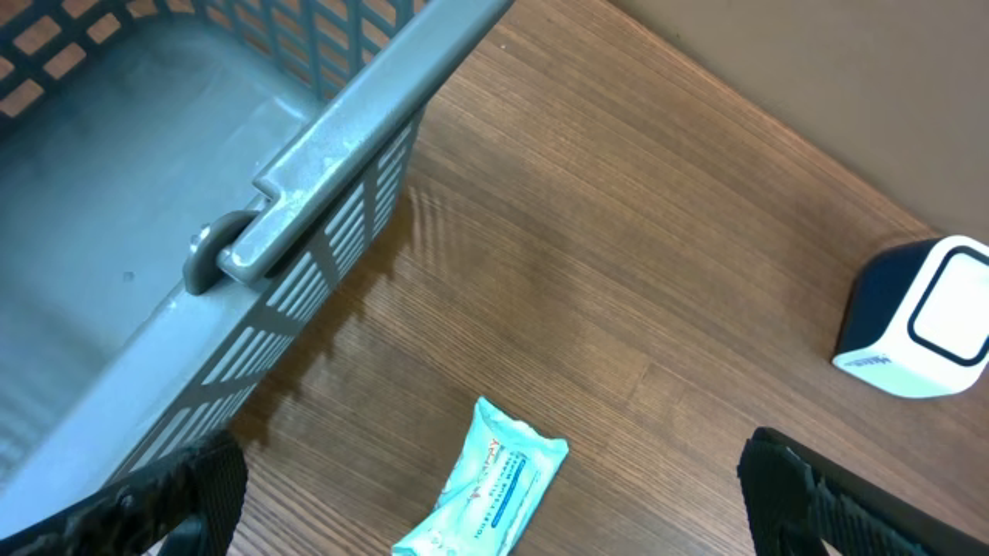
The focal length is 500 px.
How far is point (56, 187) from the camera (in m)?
0.336
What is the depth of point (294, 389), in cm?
36.4
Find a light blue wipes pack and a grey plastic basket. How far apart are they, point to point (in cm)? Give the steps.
Light blue wipes pack: at (510, 461), depth ≈ 36.0 cm
Grey plastic basket: at (176, 128), depth ≈ 35.8 cm
Difference across the image ≈ 33.9 cm
Depth difference = 36.0 - 35.8 = 0.2 cm
Distance = sqrt(difference across the image^2 + depth difference^2) = sqrt(33.9^2 + 0.2^2) = 33.9 cm
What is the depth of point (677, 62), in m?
0.486
